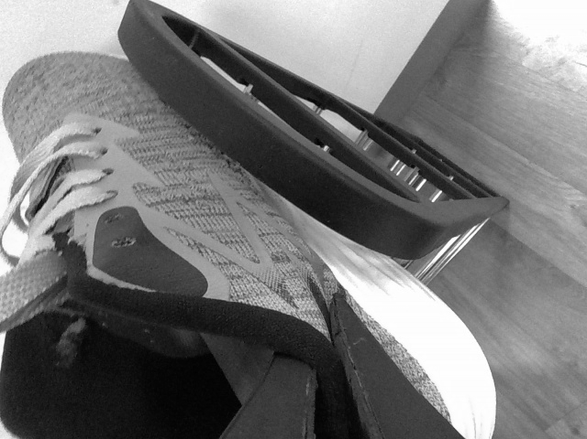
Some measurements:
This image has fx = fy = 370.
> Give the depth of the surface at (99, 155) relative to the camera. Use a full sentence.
The depth of the surface at (99, 155) is 12.1 cm.
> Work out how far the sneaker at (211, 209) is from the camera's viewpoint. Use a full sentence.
Along the camera's viewing axis, the sneaker at (211, 209) is 10.6 cm out.
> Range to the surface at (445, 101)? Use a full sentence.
The range from the camera to the surface at (445, 101) is 63.6 cm.
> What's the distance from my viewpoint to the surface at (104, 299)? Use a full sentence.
Measured from the camera, the surface at (104, 299) is 7.5 cm away.
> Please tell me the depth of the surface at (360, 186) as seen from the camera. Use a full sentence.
From the look of it, the surface at (360, 186) is 12.6 cm from the camera.
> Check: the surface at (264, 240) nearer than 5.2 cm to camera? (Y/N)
N
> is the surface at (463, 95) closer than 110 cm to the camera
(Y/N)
Y
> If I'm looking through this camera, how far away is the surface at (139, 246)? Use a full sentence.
Seen from the camera, the surface at (139, 246) lies at a depth of 8.5 cm.
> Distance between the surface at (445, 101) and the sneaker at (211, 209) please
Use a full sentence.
The distance of the surface at (445, 101) from the sneaker at (211, 209) is about 64.0 cm.
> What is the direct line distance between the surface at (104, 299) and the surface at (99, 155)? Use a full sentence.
From the surface at (104, 299) to the surface at (99, 155) it is 6.6 cm.
